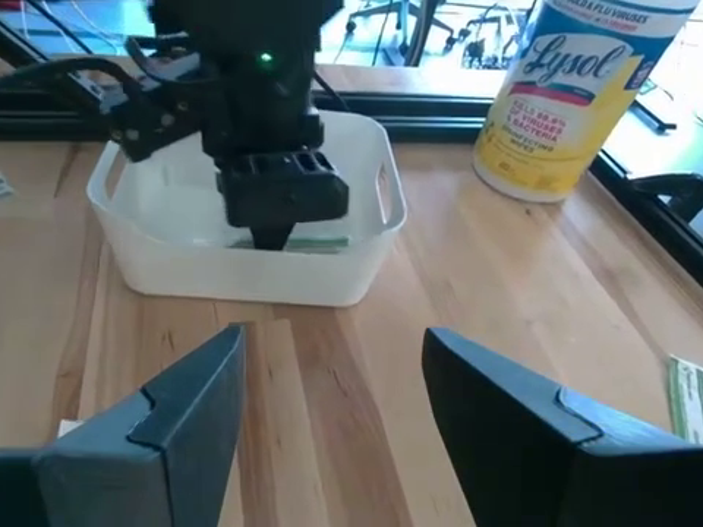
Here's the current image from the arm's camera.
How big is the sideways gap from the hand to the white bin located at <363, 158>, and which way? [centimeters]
Roughly 4.5 centimetres right.

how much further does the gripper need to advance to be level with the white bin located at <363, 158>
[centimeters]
That'd be 30.9 centimetres.

